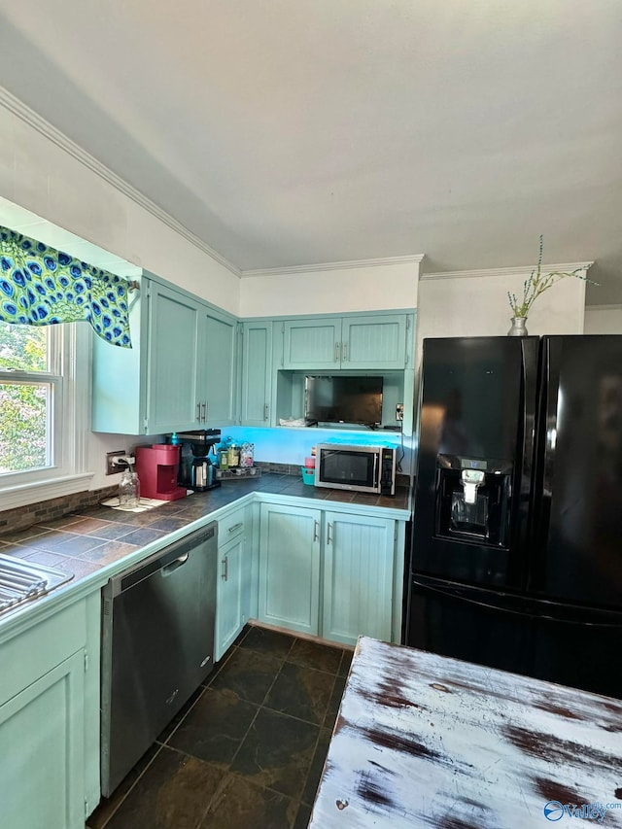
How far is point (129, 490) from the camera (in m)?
1.901
